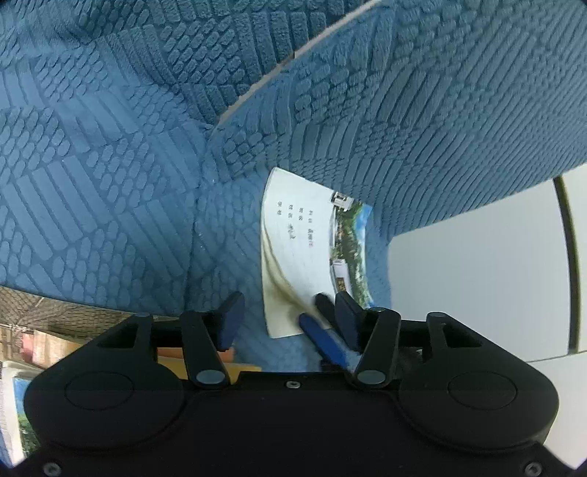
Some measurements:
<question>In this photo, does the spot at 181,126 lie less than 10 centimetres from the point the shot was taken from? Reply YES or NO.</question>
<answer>NO</answer>
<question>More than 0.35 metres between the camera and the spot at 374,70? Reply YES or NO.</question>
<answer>NO</answer>
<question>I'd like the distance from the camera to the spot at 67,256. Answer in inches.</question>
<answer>5.3 inches</answer>
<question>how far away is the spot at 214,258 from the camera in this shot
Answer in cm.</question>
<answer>21.9 centimetres</answer>
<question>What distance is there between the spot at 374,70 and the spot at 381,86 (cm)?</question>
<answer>1.9 centimetres</answer>
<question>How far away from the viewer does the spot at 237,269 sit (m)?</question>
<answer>0.234 metres</answer>
